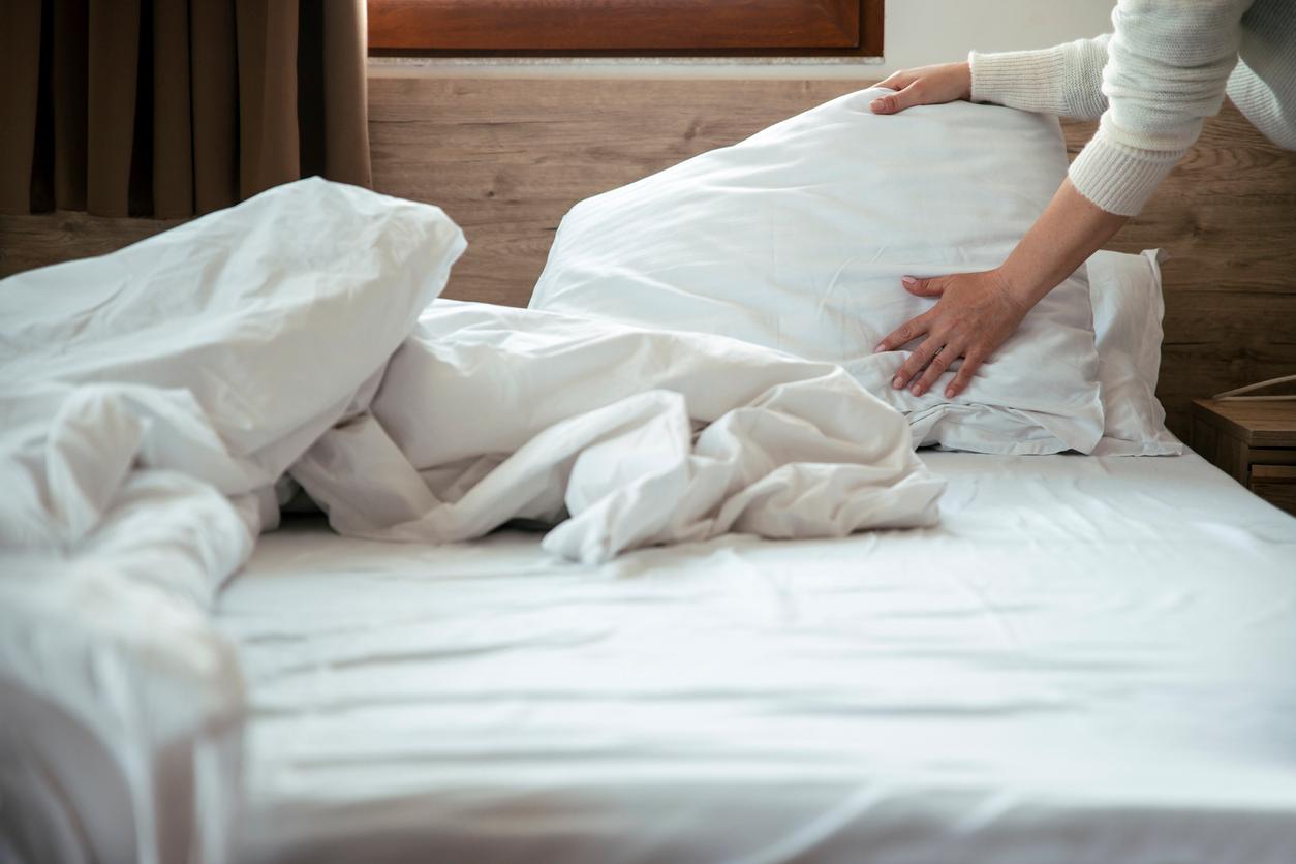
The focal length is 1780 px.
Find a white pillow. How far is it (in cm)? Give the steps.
Position in the image: (851, 255)
Edge pixels: (575, 209), (1087, 298)
Size in the image = √((1087 - 575)² + (298 - 209)²) = 520 px
Real size ≈ 60.0 cm
Depth = focal length · real size / size in the image = 1780 · 60.0 / 520 = 205.4 cm
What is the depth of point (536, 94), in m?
2.546
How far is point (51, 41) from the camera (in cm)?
247.0
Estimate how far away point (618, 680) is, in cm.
126.9
